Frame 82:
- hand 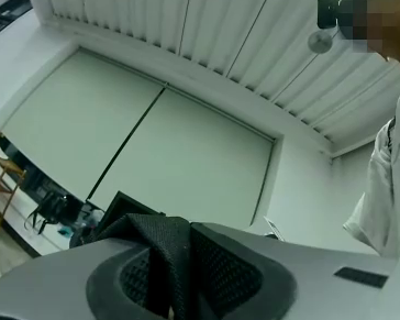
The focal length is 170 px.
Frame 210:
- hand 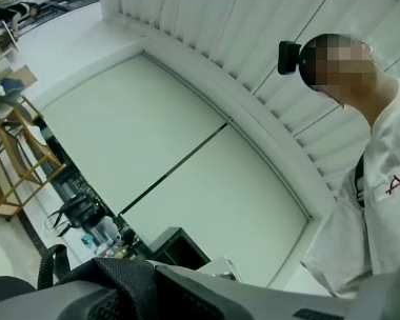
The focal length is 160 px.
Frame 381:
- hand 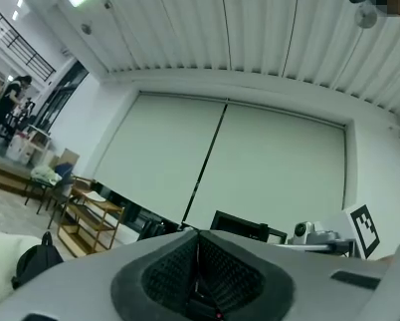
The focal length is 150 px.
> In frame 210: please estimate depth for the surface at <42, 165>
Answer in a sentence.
It's about 1.24m away.
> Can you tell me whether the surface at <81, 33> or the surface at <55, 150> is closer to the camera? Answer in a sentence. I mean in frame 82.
The surface at <55, 150> is nearer the lens.
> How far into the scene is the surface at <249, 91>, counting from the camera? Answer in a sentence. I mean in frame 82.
I'd say 2.15m.
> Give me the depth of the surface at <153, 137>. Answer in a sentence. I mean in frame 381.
It's about 2.22m away.
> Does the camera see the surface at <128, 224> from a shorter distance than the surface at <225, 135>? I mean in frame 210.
Yes.
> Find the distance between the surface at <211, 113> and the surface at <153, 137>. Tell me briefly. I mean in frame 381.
Just about 0.94m.
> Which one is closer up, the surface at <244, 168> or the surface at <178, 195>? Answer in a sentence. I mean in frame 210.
It looks like the surface at <178, 195> is nearer.
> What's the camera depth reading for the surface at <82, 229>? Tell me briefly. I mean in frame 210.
Somewhere near 1.13m.
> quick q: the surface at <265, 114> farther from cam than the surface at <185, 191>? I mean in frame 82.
Yes.
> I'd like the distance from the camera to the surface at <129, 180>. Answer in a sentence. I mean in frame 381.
It's roughly 2.04m from the lens.
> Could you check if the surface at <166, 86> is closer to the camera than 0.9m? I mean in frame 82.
No.
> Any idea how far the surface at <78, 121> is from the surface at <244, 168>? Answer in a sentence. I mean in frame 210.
The distance is about 2.08m.
